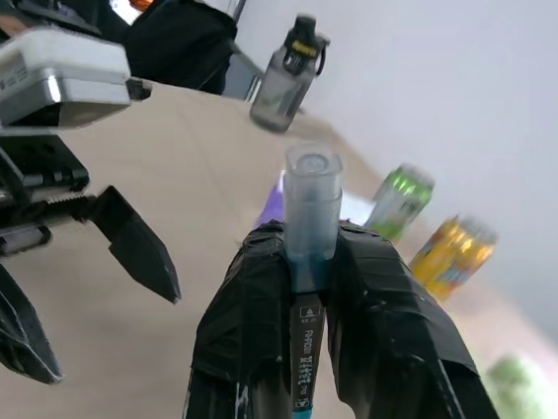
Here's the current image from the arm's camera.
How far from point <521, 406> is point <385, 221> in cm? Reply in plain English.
Straight-line distance, point <385, 221> to point <521, 406>: 22 cm.
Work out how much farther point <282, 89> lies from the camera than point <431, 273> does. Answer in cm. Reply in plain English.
Along the optical axis, point <282, 89> is offset behind point <431, 273> by 22 cm.
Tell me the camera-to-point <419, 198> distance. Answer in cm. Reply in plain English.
Point <419, 198> has a depth from the camera of 46 cm.
